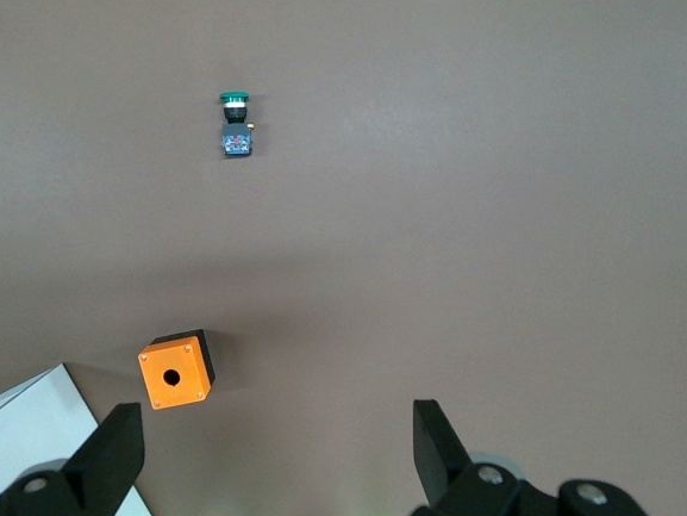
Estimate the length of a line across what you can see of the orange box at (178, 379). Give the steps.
Real span ≈ 9.1 cm
Edges: (168, 336), (185, 403)
Span in the image = sqrt((185 - 168)^2 + (403 - 336)^2) = 69 px
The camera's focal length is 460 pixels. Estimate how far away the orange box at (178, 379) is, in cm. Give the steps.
Depth = focal length * real span / span in the image = 460 * 9.1 / 69 = 60.7 cm
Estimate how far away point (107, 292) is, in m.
0.645
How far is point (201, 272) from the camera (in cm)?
63.8
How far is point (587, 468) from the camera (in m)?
0.663
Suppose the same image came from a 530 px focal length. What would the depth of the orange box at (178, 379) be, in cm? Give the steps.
Depth = focal length * real span / span in the image = 530 * 9.1 / 69 = 69.9 cm
